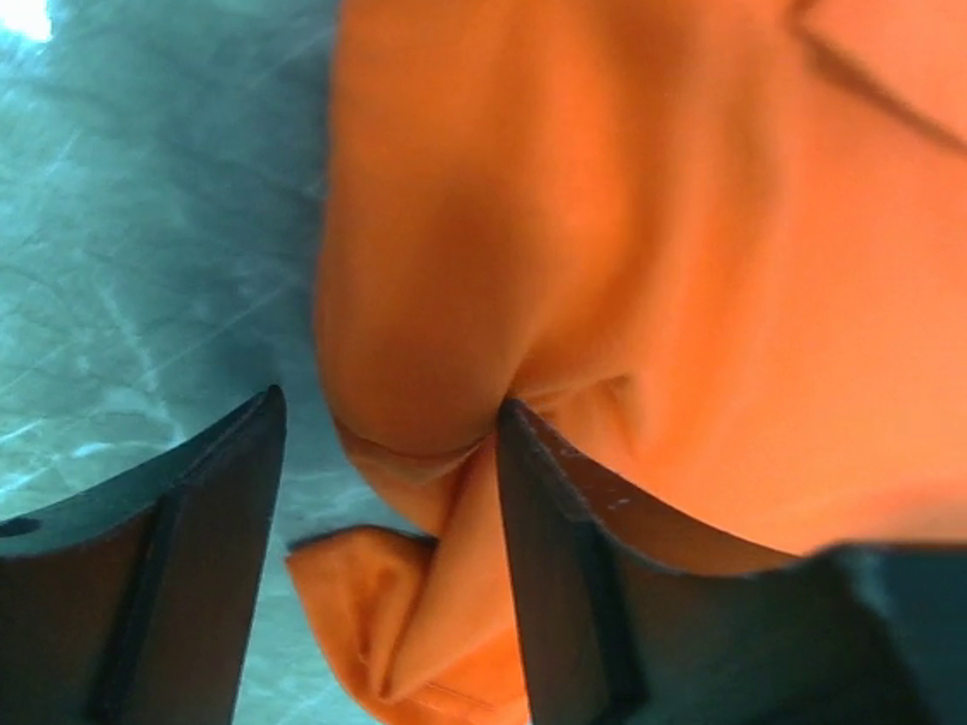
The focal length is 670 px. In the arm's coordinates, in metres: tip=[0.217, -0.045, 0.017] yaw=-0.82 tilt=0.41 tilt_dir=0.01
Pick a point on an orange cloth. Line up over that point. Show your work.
Orange cloth: at (648, 196)
Going straight down, the gripper lands at: (387, 405)
Offset right in the picture ≈ 0.056 m
Offset up in the picture ≈ 0.044 m
Picture right, in the arm's axes = (cos(yaw), sin(yaw)) = (cos(-0.82), sin(-0.82)) = (0.682, -0.731)
Picture up, in the arm's axes = (-sin(yaw), cos(yaw)) = (0.731, 0.682)
Move = offset right * picture right + offset up * picture up = 0.056 * (0.682, -0.731) + 0.044 * (0.731, 0.682) = (0.070, -0.011) m
Target = tip + move = (0.217, -0.045) + (0.070, -0.011) = (0.287, -0.056) m
Length of the move = sqrt(0.070^2 + (-0.011)^2) = 0.071 m
Lined up before moving (within 0.02 m)? 0.071 >= 0.02, so no
